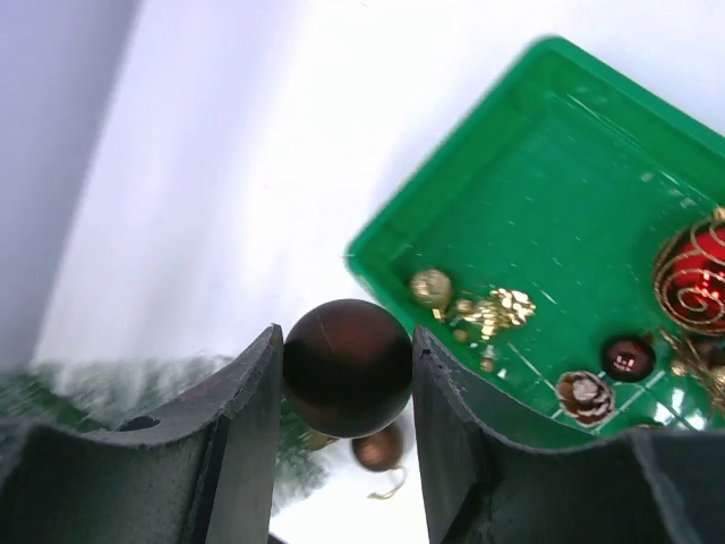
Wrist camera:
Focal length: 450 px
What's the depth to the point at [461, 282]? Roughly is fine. Approx. 40 centimetres.
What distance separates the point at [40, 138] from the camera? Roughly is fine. Approx. 64 centimetres.
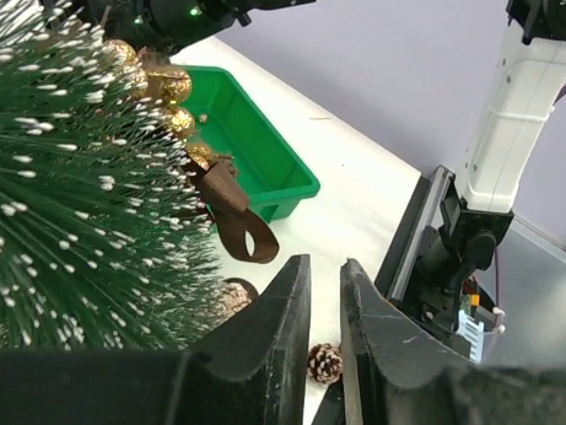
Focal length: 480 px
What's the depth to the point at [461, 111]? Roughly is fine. Approx. 81 centimetres.
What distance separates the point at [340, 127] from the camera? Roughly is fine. Approx. 83 centimetres.
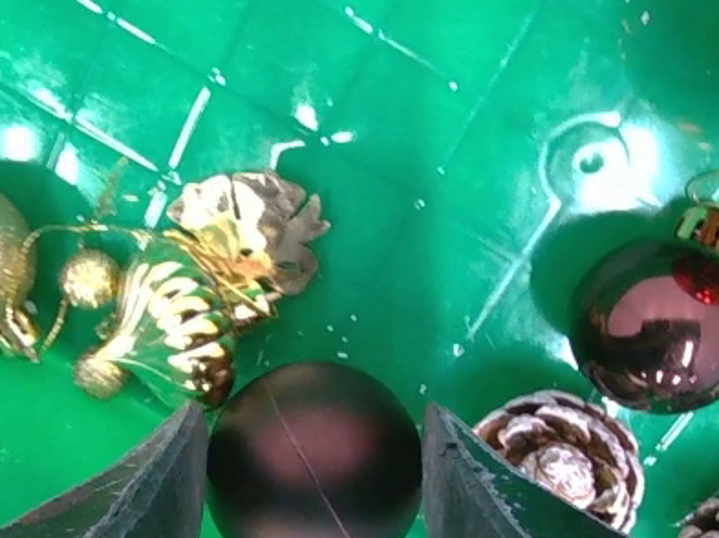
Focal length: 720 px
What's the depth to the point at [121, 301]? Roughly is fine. Approx. 15 centimetres.
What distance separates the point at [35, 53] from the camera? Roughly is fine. Approx. 17 centimetres.
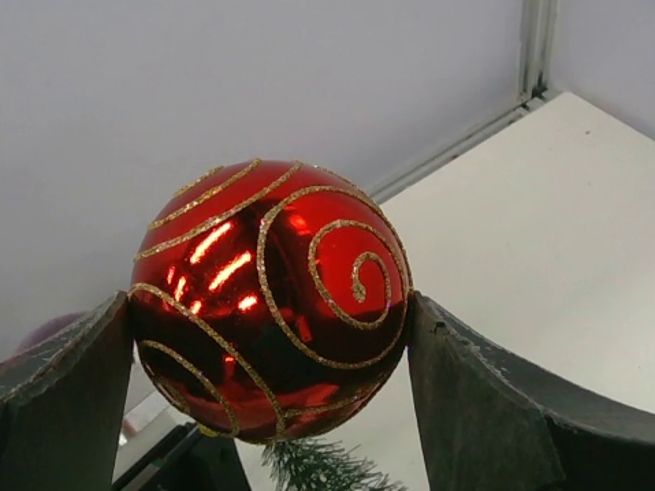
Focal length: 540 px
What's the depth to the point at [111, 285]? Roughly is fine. Approx. 67 centimetres.
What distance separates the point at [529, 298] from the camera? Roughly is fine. Approx. 61 centimetres.
